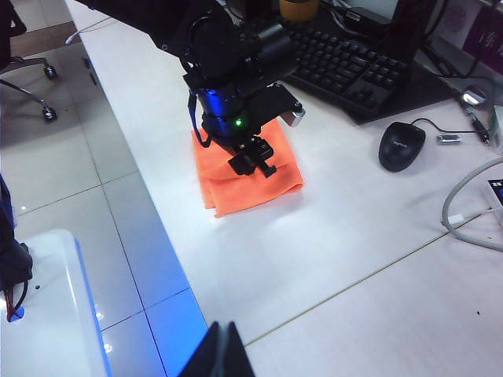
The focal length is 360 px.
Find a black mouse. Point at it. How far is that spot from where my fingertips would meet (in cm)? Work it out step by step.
Where the fingertips would meet: at (222, 326), depth ≈ 9.6 cm
Black mouse: at (402, 141), depth ≈ 56.1 cm
Forward = object depth − fingertip depth = 56.1 − 9.6 = 46.5 cm
Right of the fingertips ≈ 23.9 cm
Down from the fingertips ≈ -10.9 cm
Distance = √(forward² + right² + down²) = √(46.5² + 23.9² + (-10.9)²) = 53.4 cm
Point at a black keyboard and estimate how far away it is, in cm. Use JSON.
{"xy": [350, 75], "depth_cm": 65.1}
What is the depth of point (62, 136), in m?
1.814
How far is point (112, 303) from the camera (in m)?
1.277
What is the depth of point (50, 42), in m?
2.280
